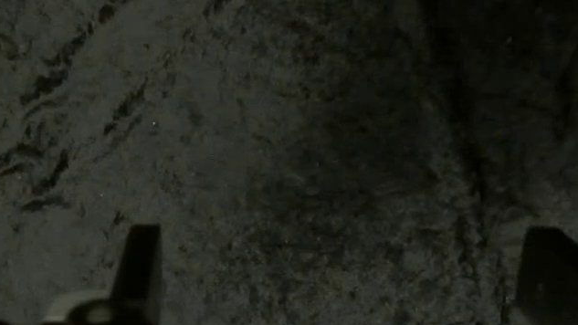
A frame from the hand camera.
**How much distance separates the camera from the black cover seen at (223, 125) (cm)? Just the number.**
46

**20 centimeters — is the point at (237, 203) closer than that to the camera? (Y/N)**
N

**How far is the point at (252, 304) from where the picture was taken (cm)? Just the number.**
49

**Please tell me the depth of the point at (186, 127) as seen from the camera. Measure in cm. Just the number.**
46

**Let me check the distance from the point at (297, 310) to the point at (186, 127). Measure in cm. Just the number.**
16

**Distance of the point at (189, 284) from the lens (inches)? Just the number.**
19

